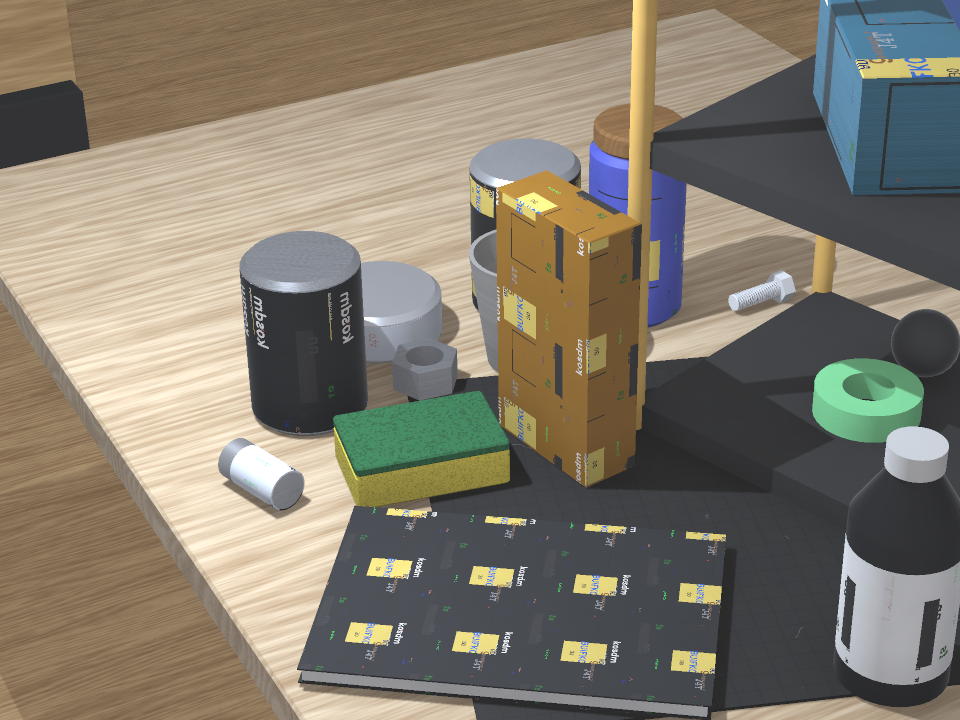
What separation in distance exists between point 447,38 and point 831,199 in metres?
2.486

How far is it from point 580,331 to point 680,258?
0.219 meters

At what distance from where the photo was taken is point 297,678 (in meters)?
1.067

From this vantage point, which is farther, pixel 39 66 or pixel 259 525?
pixel 39 66

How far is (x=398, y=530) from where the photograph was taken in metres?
1.158

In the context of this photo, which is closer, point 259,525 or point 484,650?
point 484,650

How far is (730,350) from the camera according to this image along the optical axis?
4.287ft

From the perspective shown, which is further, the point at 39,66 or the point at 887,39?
the point at 39,66

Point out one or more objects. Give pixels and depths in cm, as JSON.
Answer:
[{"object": "battery", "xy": [261, 474], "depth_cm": 118.8}, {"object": "box", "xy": [568, 325], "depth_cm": 116.4}]

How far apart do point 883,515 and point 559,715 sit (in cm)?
19.5

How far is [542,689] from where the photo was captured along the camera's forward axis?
40.89 inches

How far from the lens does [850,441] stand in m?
1.215

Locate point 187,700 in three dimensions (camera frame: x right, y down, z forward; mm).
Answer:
(-297, 346, 2055)

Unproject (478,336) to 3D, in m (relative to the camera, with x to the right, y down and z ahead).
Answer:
(-0.001, -0.016, 1.363)

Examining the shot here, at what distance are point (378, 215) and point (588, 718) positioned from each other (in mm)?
578

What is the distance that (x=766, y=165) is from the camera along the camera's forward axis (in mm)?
1130

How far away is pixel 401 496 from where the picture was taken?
1193mm

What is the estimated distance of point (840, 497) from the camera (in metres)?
1.166
